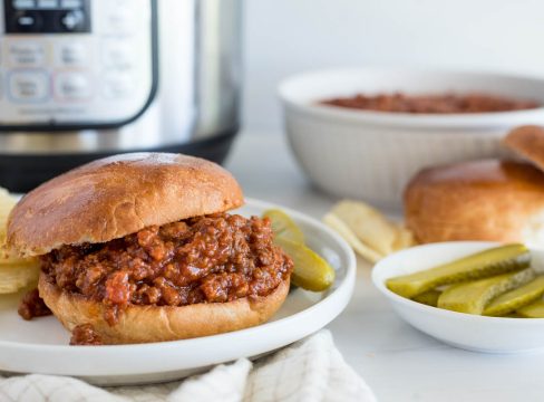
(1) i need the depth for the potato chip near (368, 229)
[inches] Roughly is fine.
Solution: 28 inches
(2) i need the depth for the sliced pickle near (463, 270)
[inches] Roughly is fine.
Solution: 24 inches
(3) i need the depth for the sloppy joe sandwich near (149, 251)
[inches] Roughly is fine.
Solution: 22 inches
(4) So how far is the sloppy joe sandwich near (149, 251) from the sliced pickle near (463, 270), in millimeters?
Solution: 151 millimeters
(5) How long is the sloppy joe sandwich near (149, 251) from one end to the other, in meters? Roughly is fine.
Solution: 0.12 meters
